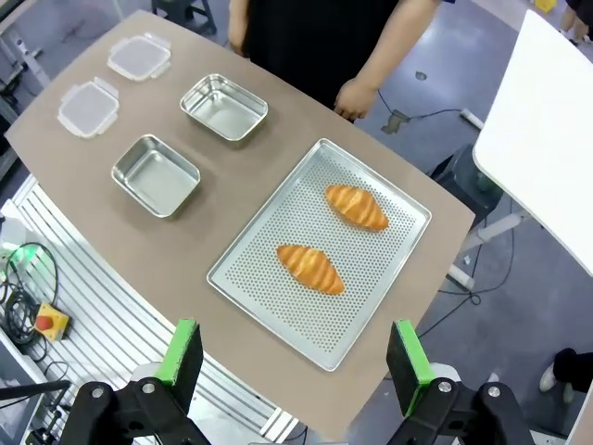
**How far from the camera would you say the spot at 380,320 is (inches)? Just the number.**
25.4

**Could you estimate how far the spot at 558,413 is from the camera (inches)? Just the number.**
54.2

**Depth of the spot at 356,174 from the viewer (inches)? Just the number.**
28.8

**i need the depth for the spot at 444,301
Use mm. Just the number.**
1549

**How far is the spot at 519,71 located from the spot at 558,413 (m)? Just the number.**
1.935

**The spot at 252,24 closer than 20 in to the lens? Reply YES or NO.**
NO

